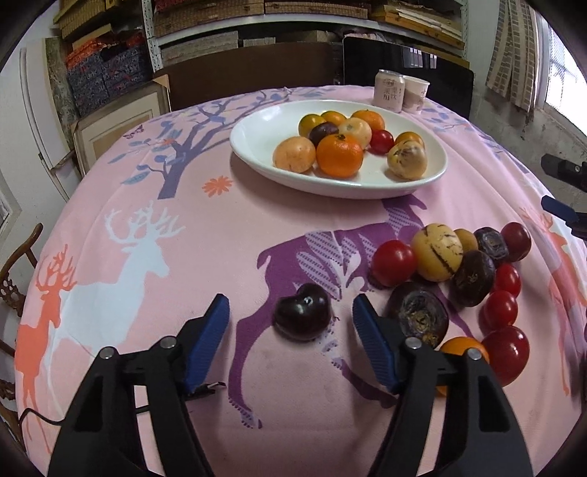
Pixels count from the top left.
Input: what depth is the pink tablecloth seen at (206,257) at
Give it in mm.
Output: It's roughly 165 mm from the lens.
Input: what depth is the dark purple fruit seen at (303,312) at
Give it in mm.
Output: It's roughly 113 mm from the lens.
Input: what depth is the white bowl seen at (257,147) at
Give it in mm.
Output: It's roughly 244 mm from the lens.
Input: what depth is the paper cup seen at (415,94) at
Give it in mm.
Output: It's roughly 356 mm from the lens.
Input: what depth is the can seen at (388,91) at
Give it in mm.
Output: It's roughly 350 mm from the lens.
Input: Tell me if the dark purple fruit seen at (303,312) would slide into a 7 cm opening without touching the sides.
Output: yep
